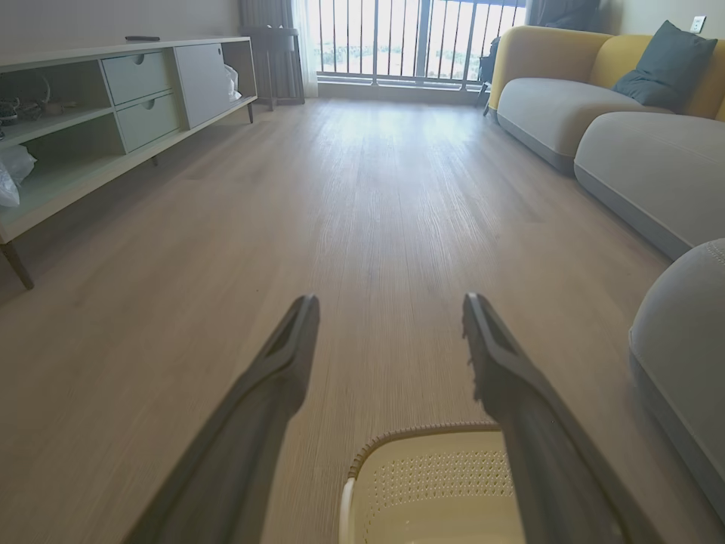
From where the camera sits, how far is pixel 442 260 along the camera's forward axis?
3.489ft

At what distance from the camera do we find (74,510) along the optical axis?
1.792 ft

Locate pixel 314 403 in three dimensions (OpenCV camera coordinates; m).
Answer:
(-0.084, 0.231, 0.673)

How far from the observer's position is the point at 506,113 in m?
2.323

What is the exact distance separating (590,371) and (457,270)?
421mm

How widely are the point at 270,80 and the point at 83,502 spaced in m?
2.841

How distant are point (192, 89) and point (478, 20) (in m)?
2.718

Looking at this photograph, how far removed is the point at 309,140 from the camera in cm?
210.8

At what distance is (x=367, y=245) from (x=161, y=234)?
631 millimetres

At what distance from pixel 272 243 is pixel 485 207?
796 millimetres

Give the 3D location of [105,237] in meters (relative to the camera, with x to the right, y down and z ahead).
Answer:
(-0.771, -0.104, 1.180)

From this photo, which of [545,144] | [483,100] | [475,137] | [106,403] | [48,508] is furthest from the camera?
[483,100]

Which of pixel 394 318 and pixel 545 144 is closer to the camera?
pixel 394 318

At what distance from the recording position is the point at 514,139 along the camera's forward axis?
225.8 centimetres

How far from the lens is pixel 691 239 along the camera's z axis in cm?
91.8

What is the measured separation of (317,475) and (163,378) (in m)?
0.363

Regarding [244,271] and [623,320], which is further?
[244,271]

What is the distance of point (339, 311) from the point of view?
0.882m

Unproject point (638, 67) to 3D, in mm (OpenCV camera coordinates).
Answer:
(1366, -1018, 1645)

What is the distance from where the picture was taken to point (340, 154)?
1900 millimetres

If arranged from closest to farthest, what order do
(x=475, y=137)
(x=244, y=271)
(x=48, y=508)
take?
(x=48, y=508), (x=244, y=271), (x=475, y=137)

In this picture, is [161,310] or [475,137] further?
[475,137]

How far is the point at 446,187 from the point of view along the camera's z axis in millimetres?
1541
